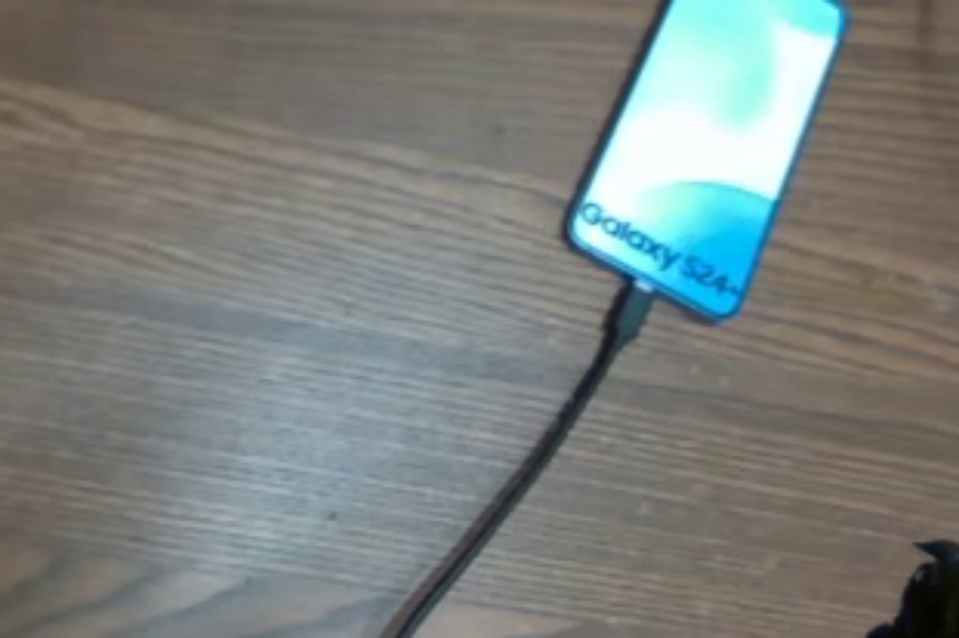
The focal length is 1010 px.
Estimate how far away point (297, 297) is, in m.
0.36
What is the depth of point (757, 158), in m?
0.41
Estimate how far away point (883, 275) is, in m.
0.41
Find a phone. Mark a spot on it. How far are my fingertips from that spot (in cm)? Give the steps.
Where the fingertips would meet: pixel (338, 634), depth ≈ 9.5 cm
Phone: pixel (676, 201), depth ≈ 39.4 cm
Forward = object depth − fingertip depth = 39.4 − 9.5 = 29.9 cm
Right of the fingertips ≈ 13.0 cm
Down from the fingertips ≈ -6.4 cm
Distance = √(forward² + right² + down²) = √(29.9² + 13.0² + (-6.4)²) = 33.2 cm
